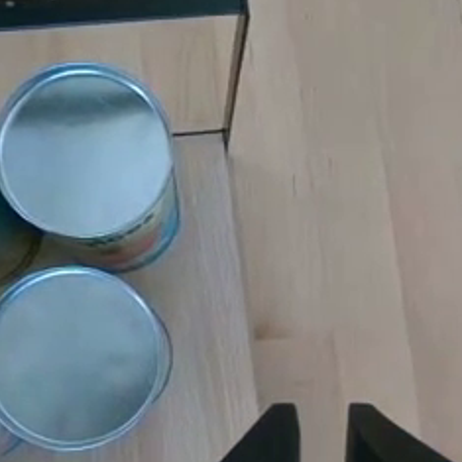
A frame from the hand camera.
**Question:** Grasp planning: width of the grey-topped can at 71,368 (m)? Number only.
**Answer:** 0.069

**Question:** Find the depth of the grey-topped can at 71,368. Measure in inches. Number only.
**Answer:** 9.5

